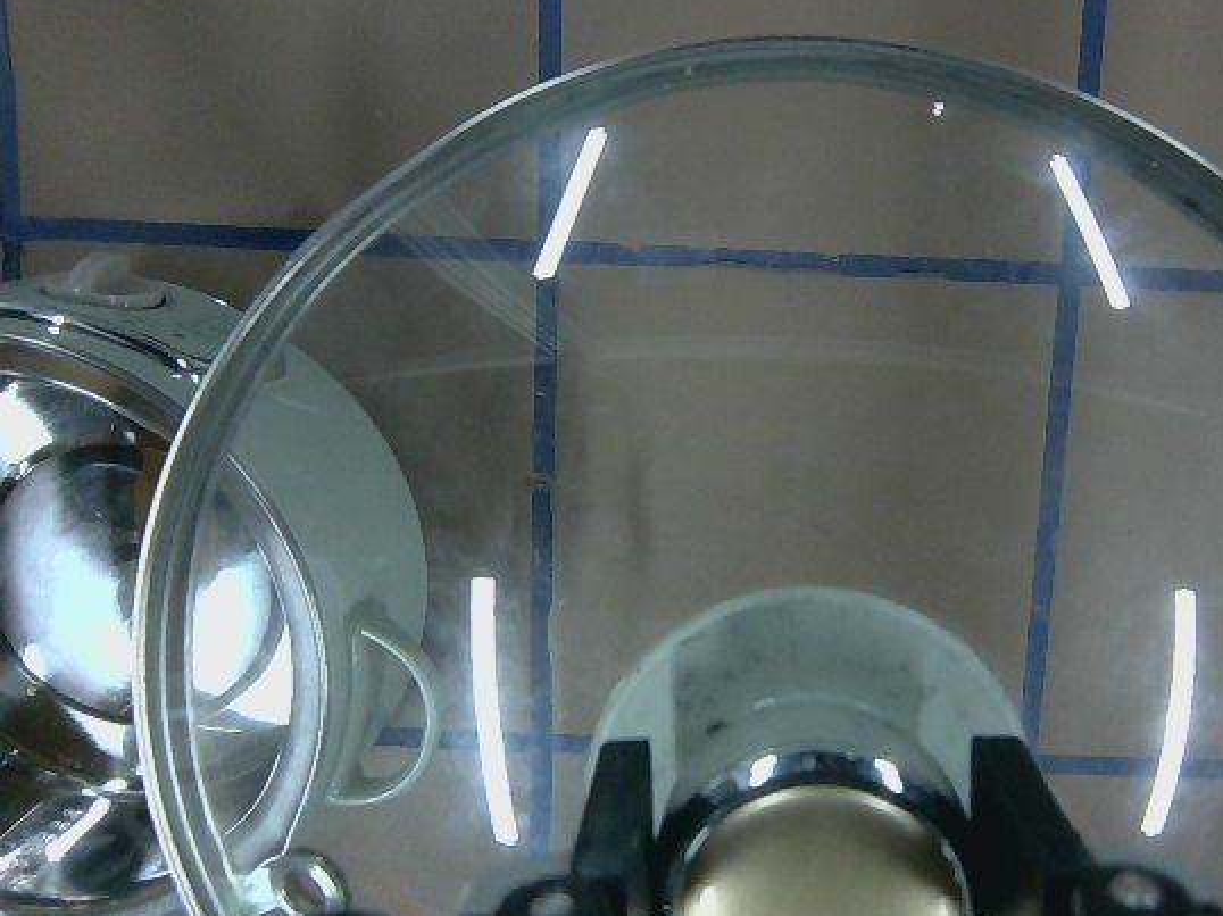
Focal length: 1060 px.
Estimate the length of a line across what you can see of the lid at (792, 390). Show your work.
Actual span ≈ 12.4 cm
Edge pixels: (786, 39), (800, 828)
Span in pixels = √((800 - 786)² + (828 - 39)²) = 789 px
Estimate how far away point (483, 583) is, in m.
0.498
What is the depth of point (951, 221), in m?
0.472
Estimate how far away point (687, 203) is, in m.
0.466
